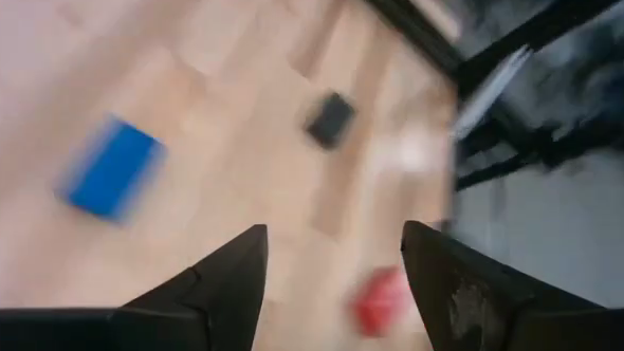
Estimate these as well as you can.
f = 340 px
Query: What's the 3D distance point (50, 96) to the blue block at (110, 168)?
(1) 6.7 cm (2) 12.9 cm
Result: 1
Query: Check if point (49, 190) is closer to camera than point (368, 5).
(1) Yes (2) No
Result: 1
Query: Which lies at the greater depth: the blue block at (110, 168) or point (309, 68)?
(1) point (309, 68) (2) the blue block at (110, 168)
Result: 1
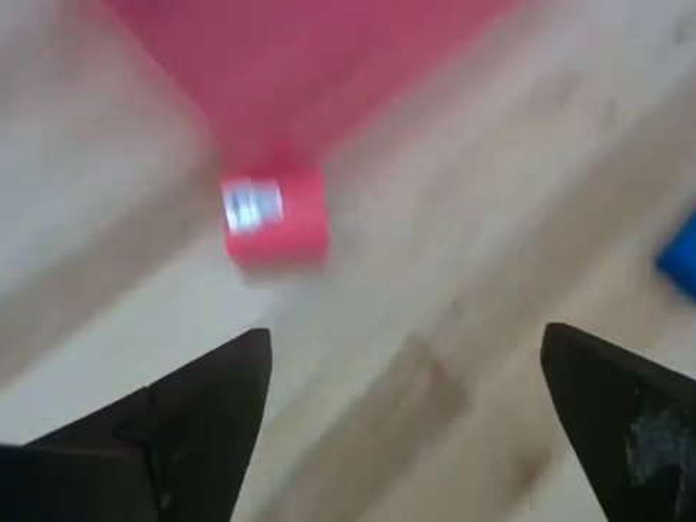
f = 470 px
Query: What's the 3D distance point (261, 108) to point (218, 157)?
(1) 5.9 cm (2) 3.2 cm
Result: 2
